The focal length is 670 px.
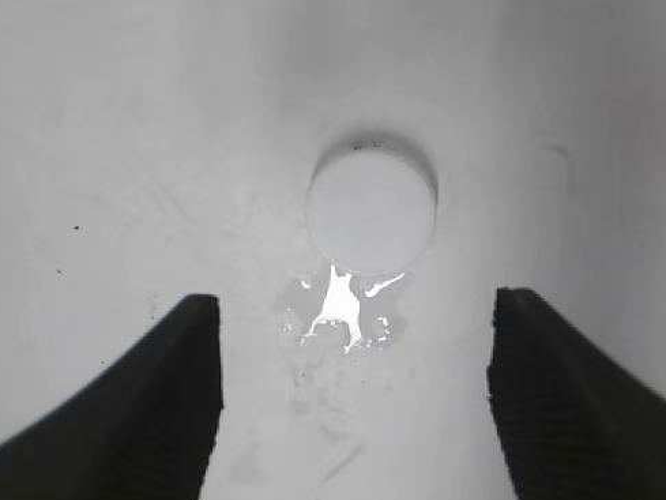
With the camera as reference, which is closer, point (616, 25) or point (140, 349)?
point (140, 349)

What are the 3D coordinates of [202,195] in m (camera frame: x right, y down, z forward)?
(-0.041, -0.017, 0.212)

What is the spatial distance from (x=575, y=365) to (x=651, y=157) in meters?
0.124

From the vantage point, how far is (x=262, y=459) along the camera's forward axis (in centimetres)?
24.2

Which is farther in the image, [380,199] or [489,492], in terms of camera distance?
[489,492]

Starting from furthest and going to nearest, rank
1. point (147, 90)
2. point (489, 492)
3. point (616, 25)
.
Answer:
point (489, 492) → point (147, 90) → point (616, 25)

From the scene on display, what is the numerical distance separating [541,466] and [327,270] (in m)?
0.124

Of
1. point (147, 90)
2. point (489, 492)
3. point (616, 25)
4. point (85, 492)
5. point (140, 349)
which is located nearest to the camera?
point (85, 492)

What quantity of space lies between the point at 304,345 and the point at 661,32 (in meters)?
0.144

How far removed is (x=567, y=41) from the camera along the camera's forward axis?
0.182m

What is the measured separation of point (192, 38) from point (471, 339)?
0.127m

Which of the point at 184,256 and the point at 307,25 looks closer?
the point at 307,25

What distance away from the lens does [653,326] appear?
0.208m

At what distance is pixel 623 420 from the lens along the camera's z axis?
3.10 inches

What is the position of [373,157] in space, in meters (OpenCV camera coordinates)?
(0.012, -0.028, 0.199)

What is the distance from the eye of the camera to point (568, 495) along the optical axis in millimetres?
86

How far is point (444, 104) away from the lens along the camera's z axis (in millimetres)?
193

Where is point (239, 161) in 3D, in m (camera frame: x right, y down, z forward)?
(-0.029, -0.027, 0.206)

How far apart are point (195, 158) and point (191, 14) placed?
4.3 cm

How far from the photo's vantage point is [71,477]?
0.071m

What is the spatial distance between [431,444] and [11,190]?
16.1 centimetres

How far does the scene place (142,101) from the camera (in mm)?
204

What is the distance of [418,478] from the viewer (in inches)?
9.35
